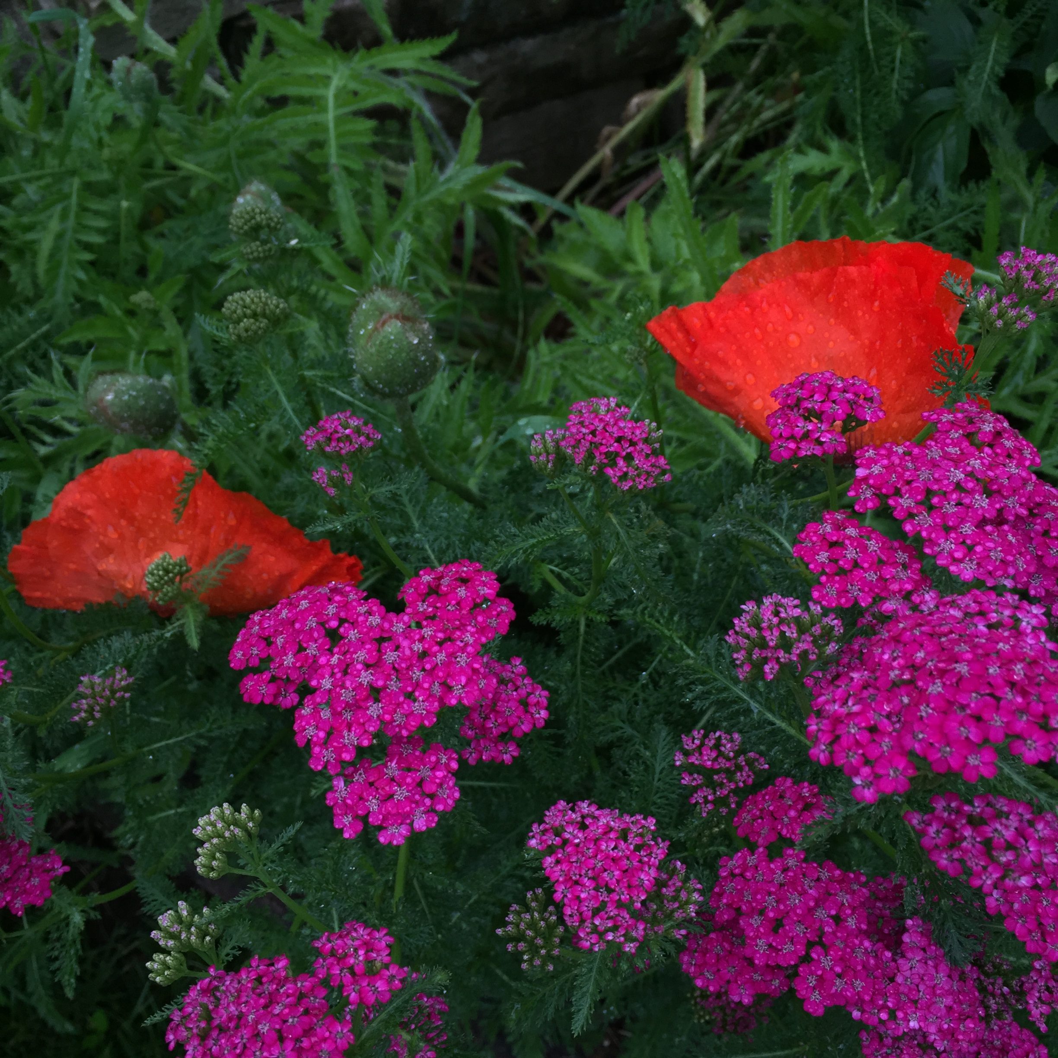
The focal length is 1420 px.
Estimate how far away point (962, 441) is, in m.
0.307
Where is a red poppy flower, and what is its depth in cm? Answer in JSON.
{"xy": [147, 528], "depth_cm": 38.1}
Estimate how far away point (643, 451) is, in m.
0.331
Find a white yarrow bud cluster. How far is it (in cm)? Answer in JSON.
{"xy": [533, 931], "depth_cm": 30.9}
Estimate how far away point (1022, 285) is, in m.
0.321
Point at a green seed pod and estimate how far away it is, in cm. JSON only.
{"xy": [391, 344], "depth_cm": 35.1}
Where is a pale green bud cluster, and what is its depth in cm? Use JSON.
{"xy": [257, 220], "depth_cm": 38.3}
